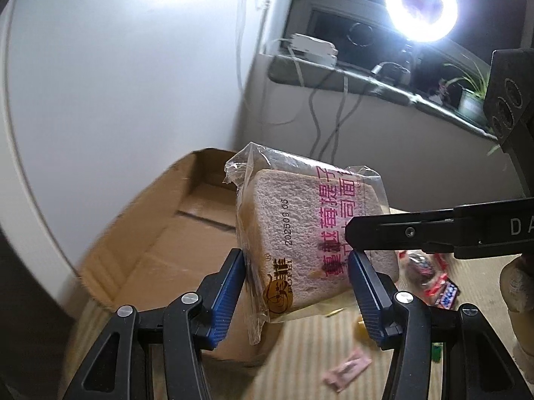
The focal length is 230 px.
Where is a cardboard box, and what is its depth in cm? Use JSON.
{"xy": [174, 236], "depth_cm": 25.1}
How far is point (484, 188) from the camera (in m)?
0.70
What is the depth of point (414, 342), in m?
0.05
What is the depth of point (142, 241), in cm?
21.2
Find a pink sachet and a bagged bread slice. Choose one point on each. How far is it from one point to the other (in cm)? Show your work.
Pink sachet: pixel (340, 375), depth ≈ 16.3 cm
Bagged bread slice: pixel (294, 217), depth ≈ 11.3 cm
Gap in the image plane ≈ 16.4 cm
Depth gap = 16.3 − 11.3 = 5.0 cm
Total distance = √(gap in the image plane² + depth gap²) = √(16.4² + 5.0²) = 17.1 cm
